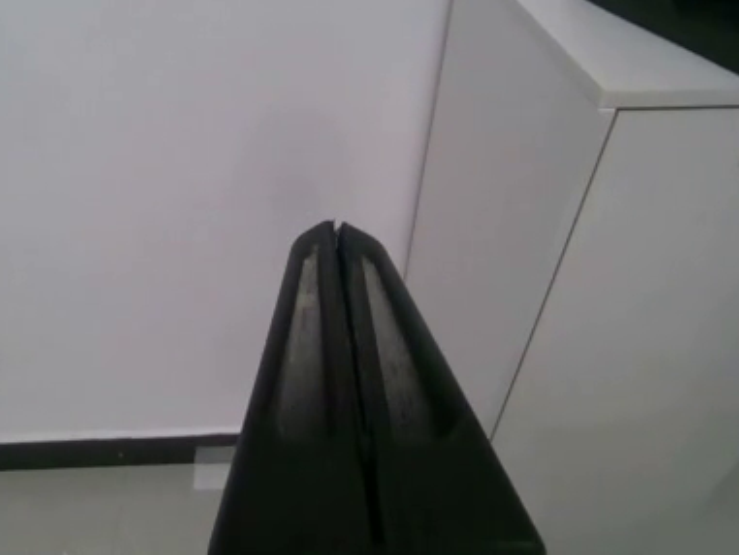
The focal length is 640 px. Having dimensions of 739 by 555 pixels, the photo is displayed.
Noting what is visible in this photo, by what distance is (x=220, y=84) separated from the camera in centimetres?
60.0

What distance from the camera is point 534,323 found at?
0.453 m

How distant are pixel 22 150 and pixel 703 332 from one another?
630 mm

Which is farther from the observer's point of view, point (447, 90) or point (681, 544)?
point (681, 544)

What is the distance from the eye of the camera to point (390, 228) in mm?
746

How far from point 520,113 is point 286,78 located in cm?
25.7

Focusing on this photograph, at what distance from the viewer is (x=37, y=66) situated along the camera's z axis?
552 mm

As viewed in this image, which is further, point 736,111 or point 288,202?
point 288,202

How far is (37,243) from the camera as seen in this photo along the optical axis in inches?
26.54

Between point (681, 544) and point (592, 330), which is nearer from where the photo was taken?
point (592, 330)

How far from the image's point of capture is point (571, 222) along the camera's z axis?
15.56 inches

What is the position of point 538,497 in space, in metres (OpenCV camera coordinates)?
(0.164, 0.218, 0.652)

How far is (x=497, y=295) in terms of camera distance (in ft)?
1.690

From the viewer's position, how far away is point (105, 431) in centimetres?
91.0

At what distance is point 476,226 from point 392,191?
0.185 meters

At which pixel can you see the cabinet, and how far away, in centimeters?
(520, 206), 46.3 centimeters

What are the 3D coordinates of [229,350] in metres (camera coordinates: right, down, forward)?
(-0.192, 0.099, 0.841)

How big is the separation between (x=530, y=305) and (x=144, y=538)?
72.8cm
